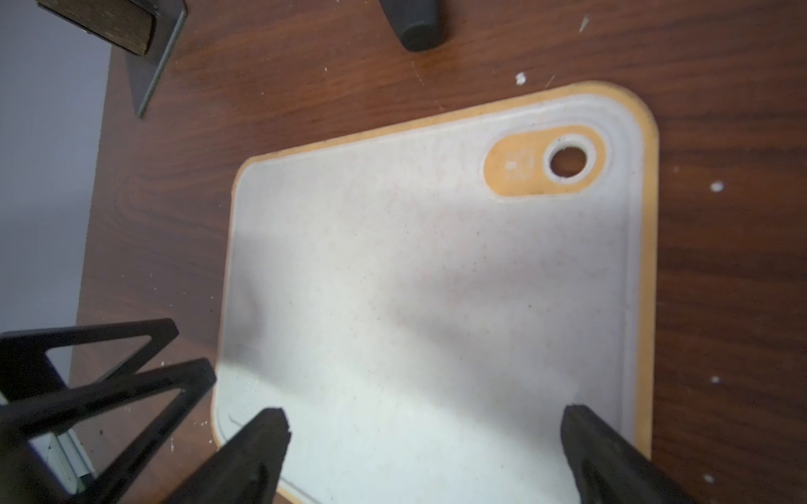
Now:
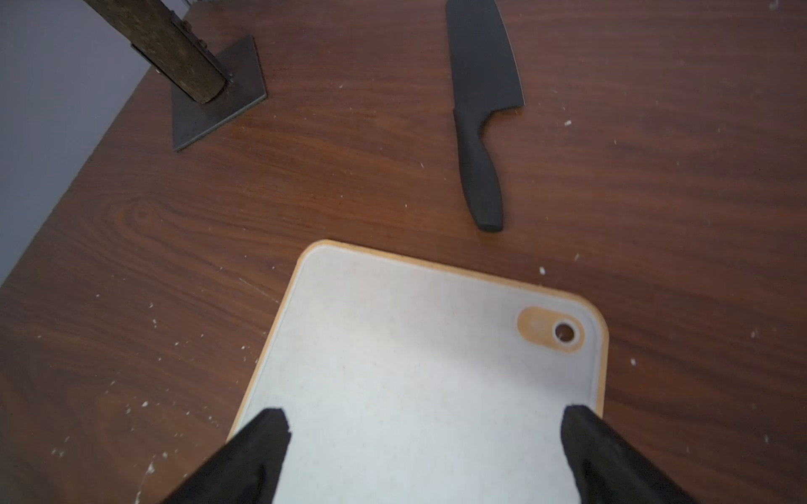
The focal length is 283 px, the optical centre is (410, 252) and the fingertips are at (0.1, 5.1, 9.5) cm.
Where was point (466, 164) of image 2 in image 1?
out of view
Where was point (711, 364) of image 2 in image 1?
out of view
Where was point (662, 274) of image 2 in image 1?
out of view
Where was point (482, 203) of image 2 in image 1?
[395, 4]
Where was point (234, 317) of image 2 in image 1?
[202, 269]
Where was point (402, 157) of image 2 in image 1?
[314, 3]
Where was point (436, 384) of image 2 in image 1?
[386, 297]
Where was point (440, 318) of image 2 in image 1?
[378, 206]
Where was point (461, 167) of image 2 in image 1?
out of view
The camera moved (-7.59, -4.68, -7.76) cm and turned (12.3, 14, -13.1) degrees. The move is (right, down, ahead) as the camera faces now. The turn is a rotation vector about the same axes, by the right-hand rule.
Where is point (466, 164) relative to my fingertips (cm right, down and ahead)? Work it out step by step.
In image 1: out of view, so can't triangulate
Depth by eye ≈ 26.3 cm
Right of the camera ≈ 5.2 cm
Down from the camera ≈ -7.6 cm
Offset = (right, down, depth) - fingertips = (5.2, -7.6, 26.3) - (0.1, 5.1, 9.5) = (5.1, -12.7, 16.8) cm
Is that point where the fingertips would close? no
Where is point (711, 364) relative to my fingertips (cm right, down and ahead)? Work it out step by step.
In image 1: out of view, so can't triangulate
Depth by eye ≈ 17.8 cm
Right of the camera ≈ 19.0 cm
Down from the camera ≈ 6.6 cm
Offset = (right, down, depth) - fingertips = (19.0, 6.6, 17.8) - (0.1, 5.1, 9.5) = (18.9, 1.5, 8.3) cm
Is that point where the fingertips would close? no
